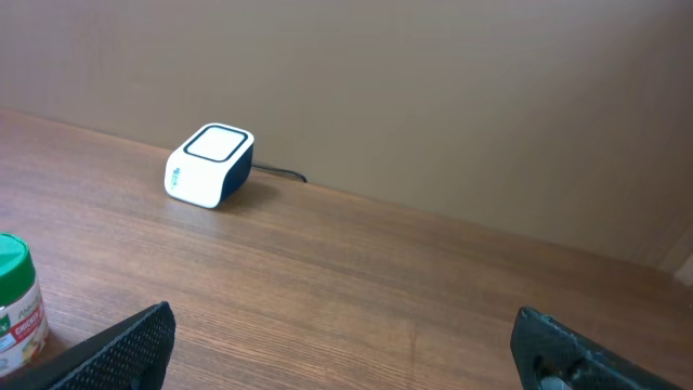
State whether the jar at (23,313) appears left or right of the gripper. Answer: Left
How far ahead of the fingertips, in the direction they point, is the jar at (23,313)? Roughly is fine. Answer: 11 centimeters
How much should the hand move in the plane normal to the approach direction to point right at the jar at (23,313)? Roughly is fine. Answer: Left by 22 centimeters; down by 10 centimeters
